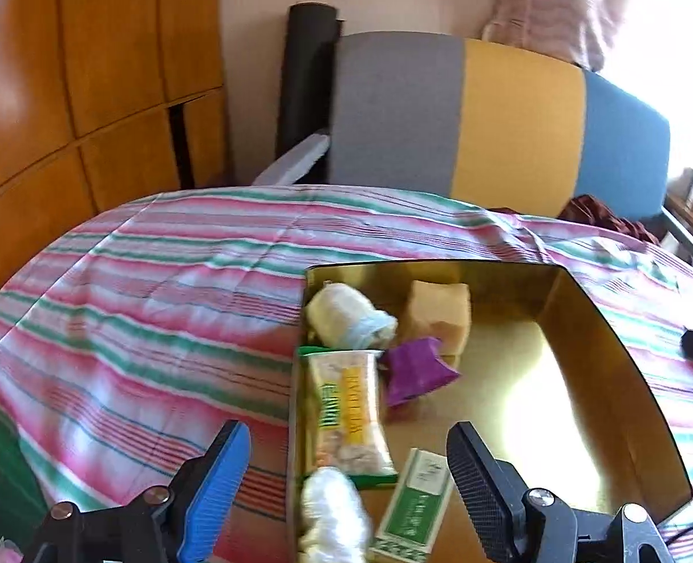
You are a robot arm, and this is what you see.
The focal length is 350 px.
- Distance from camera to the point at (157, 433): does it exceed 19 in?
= No
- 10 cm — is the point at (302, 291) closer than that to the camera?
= No
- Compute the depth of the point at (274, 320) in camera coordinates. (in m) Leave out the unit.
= 0.339
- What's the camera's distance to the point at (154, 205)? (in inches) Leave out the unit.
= 23.5
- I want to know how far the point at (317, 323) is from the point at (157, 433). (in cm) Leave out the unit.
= 16.3
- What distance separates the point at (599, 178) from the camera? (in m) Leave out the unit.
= 0.835
